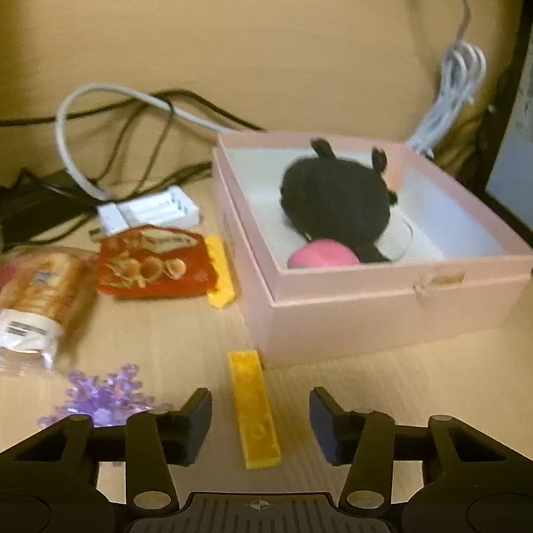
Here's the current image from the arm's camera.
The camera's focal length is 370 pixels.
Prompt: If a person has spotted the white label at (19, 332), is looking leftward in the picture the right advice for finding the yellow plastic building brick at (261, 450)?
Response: No.

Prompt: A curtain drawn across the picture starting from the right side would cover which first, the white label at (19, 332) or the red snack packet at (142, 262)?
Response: The red snack packet.

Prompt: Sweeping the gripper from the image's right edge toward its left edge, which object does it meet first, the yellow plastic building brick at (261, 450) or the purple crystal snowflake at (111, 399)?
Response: The yellow plastic building brick.

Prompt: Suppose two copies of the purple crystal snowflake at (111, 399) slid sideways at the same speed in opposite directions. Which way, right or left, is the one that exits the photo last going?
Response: Right.

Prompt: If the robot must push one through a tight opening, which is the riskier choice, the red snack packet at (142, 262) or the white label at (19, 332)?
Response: The red snack packet.

